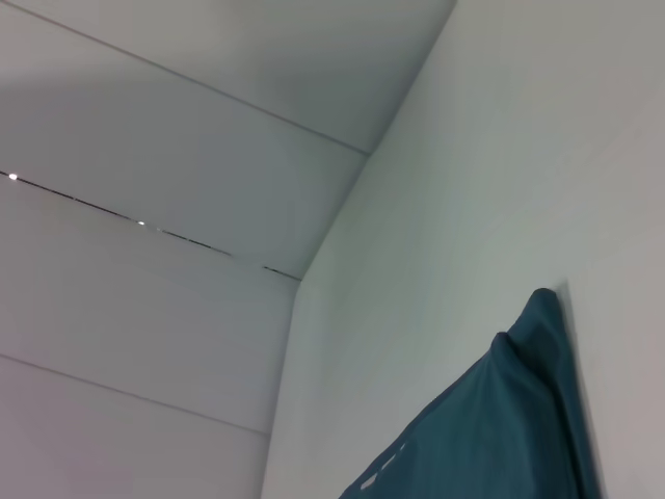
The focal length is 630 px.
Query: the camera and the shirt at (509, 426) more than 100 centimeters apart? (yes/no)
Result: no
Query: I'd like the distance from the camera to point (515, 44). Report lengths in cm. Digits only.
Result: 66.0
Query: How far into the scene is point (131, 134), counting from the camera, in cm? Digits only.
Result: 117.9
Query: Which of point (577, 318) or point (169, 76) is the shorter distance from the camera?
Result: point (577, 318)
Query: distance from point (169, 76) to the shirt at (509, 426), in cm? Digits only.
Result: 89.0
